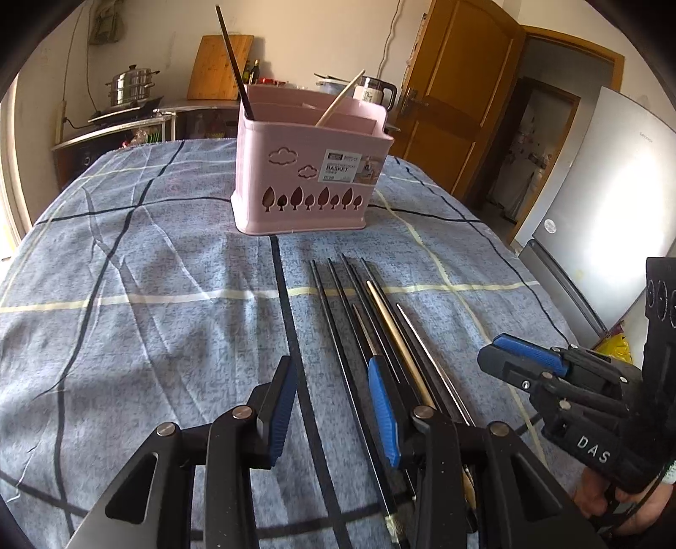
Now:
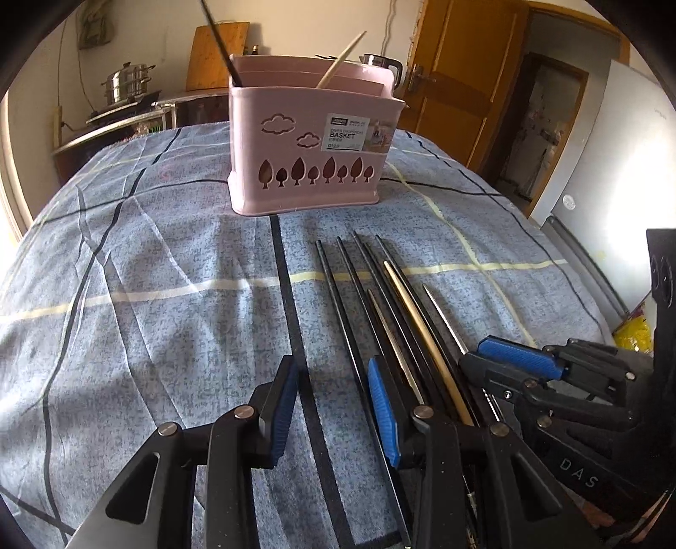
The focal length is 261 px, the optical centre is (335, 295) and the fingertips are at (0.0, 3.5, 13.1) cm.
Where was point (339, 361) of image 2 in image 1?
[328, 359]
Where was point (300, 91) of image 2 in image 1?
[303, 128]
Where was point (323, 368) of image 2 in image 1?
[316, 364]
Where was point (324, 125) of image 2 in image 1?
[322, 159]
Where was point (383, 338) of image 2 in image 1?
[364, 344]
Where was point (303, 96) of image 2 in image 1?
[305, 133]
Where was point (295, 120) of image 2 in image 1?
[297, 154]
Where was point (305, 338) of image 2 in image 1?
[300, 340]
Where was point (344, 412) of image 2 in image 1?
[332, 401]
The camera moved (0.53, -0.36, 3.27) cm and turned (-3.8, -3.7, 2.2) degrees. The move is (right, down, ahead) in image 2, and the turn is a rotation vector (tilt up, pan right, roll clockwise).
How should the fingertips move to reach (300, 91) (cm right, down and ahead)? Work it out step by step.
In image 1: (303, 128)
Lens distortion: too large to triangulate
Estimated depth ≈ 14.1 cm
Right of the camera ≈ -2.5 cm
Down from the camera ≈ -14.6 cm
From the fingertips = (right, down, depth) - fingertips = (-2.5, -14.6, 14.1) - (0.0, 3.5, 13.1) = (-2.5, -18.1, 1.0) cm
Between the fingers? no
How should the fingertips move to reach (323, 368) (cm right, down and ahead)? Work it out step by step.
In image 1: (316, 364)
Lens distortion: small
Without the rotation = (316, 364) rotated by (3.8, 3.7, -2.2) degrees = (335, 346)
Parallax in y = 346 - 368 = -22 px
Pixels from centre = 346 - 295 = 51 px
Depth = (focal length * move down - pixels from centre * move ahead) / parallax = (261 * (-0.36) - 51 * 3.27) / (-22) = (-93.96 - 166.77) / (-22) = -260.73 / (-22) = 11.9 cm
Right of the camera = (x - centre x) * depth / focal length = (323 - 335) * 11.9 / 261 = -0.5 cm
Down from the camera = (y - centre y) * depth / focal length = (368 - 295) * 11.9 / 261 = 3.3 cm
From the fingertips = (right, down, depth) - fingertips = (-0.5, 3.3, 11.9) - (0.0, 3.5, 13.1) = (-0.5, -0.2, -1.2) cm
Between the fingers? yes
